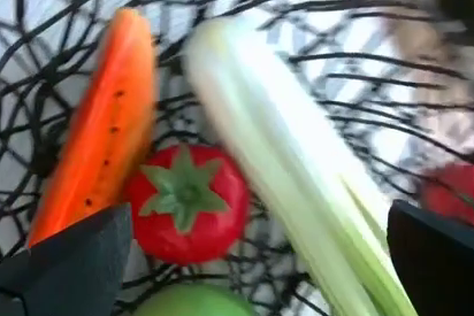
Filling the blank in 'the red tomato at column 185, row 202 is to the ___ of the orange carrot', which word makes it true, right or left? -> right
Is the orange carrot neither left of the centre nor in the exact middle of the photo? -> no
